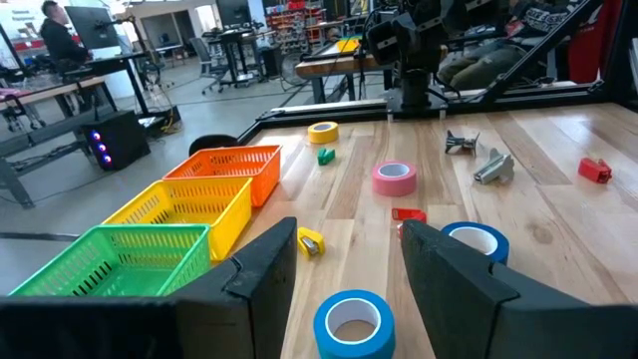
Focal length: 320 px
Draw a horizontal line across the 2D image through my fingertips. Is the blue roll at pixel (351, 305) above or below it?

below

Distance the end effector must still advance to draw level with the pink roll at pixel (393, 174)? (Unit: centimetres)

34.4 cm

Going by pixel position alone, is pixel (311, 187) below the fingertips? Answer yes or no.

no

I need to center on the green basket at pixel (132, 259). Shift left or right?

left

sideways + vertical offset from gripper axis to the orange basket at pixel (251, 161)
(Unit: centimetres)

left by 12.7 cm; down by 9.4 cm

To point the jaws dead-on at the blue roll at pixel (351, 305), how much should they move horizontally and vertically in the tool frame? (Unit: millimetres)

right by 14 mm; down by 129 mm

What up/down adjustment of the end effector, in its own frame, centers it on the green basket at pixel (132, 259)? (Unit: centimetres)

down by 15.5 cm

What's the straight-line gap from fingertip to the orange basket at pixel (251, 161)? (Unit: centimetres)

44.8 cm

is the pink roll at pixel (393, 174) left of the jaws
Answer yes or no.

no

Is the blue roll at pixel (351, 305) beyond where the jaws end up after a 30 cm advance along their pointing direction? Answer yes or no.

no

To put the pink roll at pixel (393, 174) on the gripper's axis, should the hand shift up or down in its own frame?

down

